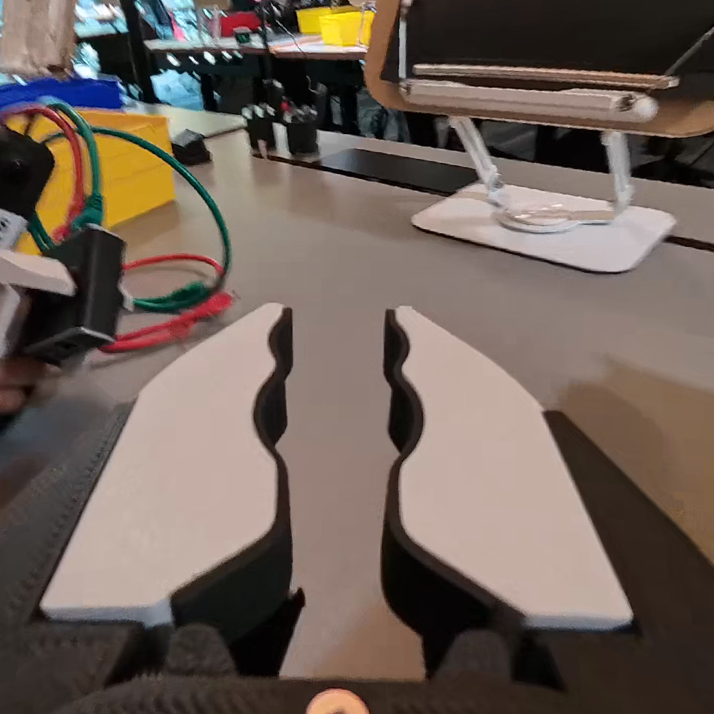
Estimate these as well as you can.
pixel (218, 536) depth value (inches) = 2.9
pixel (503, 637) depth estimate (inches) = 2.6
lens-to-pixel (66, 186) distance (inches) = 24.4
